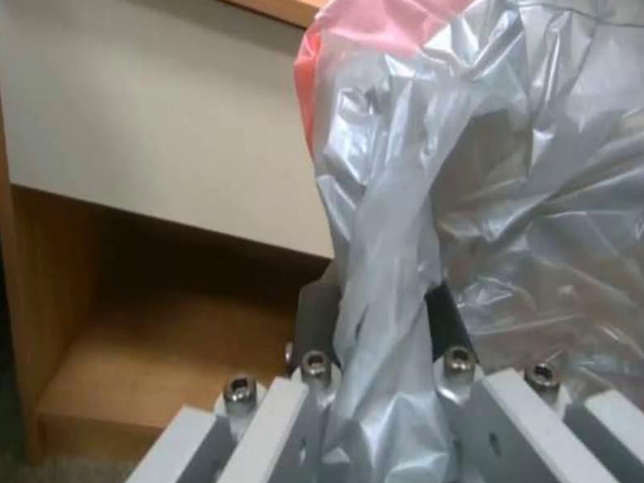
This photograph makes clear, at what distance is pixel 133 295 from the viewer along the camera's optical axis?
58.7cm

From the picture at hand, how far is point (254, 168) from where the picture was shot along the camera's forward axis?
0.35 meters

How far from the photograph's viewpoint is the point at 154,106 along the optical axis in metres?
0.32

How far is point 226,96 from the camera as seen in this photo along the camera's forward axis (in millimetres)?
323

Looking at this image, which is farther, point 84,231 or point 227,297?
point 227,297

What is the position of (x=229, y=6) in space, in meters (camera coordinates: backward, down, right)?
(-0.297, -0.131, -0.068)

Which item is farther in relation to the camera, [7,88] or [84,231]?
[84,231]

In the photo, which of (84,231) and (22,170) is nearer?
(22,170)

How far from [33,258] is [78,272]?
10.7 centimetres

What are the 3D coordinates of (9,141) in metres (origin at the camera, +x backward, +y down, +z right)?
(-0.325, -0.060, -0.250)

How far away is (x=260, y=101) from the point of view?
1.069ft

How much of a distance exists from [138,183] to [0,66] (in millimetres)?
112

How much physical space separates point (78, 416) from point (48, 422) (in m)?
0.04

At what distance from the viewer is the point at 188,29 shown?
0.30 metres

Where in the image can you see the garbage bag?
(518,190)

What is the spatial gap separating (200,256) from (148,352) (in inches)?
7.16

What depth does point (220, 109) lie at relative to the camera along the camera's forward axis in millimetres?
326

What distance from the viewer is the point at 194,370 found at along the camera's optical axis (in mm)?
529
